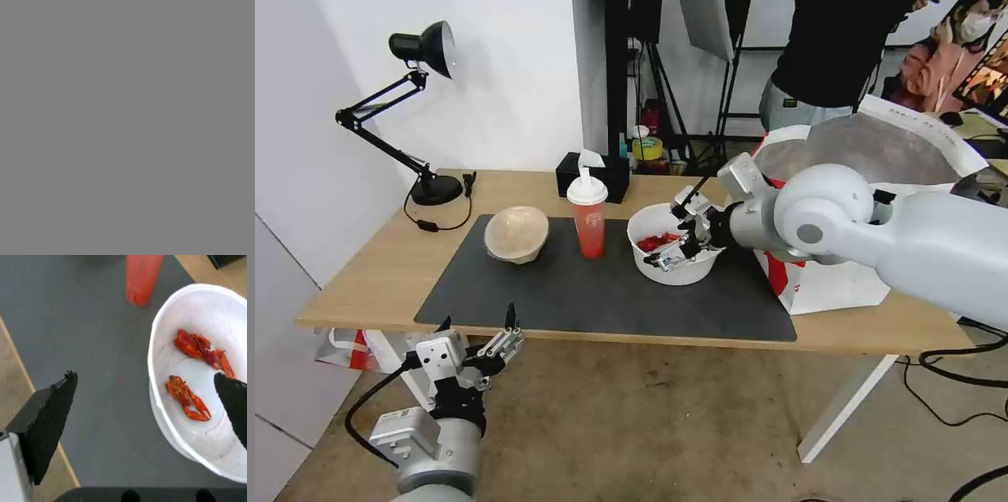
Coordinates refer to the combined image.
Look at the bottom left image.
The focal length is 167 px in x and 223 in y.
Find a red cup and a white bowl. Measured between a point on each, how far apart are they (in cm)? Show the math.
Red cup: at (142, 275), depth ≈ 30.4 cm
White bowl: at (228, 316), depth ≈ 31.0 cm
Offset in the image plane ≈ 17.1 cm
Depth offset = 31.0 - 30.4 = 0.6 cm
Straight-line distance = √(offset in the image plane² + depth offset²) = √(17.1² + 0.6²) = 17.1 cm
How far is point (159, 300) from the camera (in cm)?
37.7
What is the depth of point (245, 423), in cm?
9.4
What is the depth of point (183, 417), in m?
0.300
